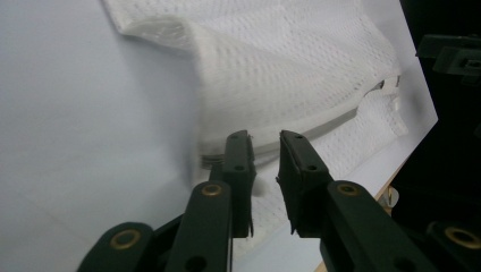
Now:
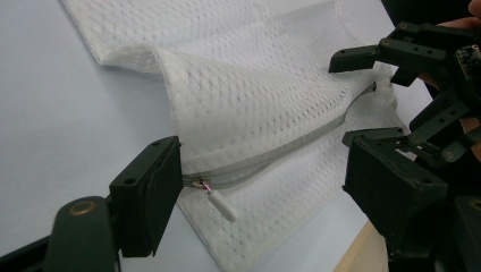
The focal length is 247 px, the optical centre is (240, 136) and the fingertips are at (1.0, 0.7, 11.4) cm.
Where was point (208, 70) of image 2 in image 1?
[235, 49]
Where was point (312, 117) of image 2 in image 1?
[330, 107]
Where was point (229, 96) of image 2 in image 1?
[255, 78]
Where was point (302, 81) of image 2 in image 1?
[318, 70]
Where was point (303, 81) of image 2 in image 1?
[319, 70]
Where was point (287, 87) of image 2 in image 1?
[307, 75]
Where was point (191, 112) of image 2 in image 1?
[218, 91]
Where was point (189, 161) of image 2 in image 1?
[210, 141]
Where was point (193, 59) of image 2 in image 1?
[220, 36]
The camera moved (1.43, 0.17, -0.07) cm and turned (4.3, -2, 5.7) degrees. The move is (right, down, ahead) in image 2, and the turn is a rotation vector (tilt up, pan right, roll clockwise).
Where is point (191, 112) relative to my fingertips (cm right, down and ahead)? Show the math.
Match in image 1: (218, 91)
Lens distortion: small
Without the rotation = (218, 91) rotated by (-4.3, 2, -5.7) degrees = (223, 112)
Parallax in x = 223 - 191 = 32 px
Pixels from centre = 223 - 240 = -17 px
Depth = (focal length · move right - pixels from centre · move ahead) / parallax = (247 · 1.43 - (-17) · (-0.07)) / 32 = (353.21 - 1.19) / 32 = 352.02 / 32 = 11.0 cm
Right of the camera = (x - centre x) · depth / focal length = (191 - 240) · 11.0 / 247 = -2.2 cm
Down from the camera = (y - centre y) · depth / focal length = (112 - 136) · 11.0 / 247 = -1.1 cm
Offset = (right, down, depth) - fingertips = (-2.2, -1.1, 11.0) - (1.0, 0.7, 11.4) = (-3.2, -1.8, -0.4) cm
Between the fingers? no
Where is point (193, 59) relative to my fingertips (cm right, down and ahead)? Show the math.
Match in image 1: (220, 36)
Lens distortion: small
Without the rotation = (220, 36) rotated by (-4.3, 2, -5.7) degrees = (220, 59)
Parallax in x = 220 - 193 = 27 px
Pixels from centre = 220 - 240 = -20 px
Depth = (focal length · move right - pixels from centre · move ahead) / parallax = (247 · 1.43 - (-20) · (-0.07)) / 27 = (353.21 - 1.4) / 27 = 351.81 / 27 = 13.0 cm
Right of the camera = (x - centre x) · depth / focal length = (193 - 240) · 13.0 / 247 = -2.5 cm
Down from the camera = (y - centre y) · depth / focal length = (59 - 136) · 13.0 / 247 = -4.1 cm
Offset = (right, down, depth) - fingertips = (-2.5, -4.1, 13.0) - (1.0, 0.7, 11.4) = (-3.5, -4.8, 1.6) cm
Between the fingers? no
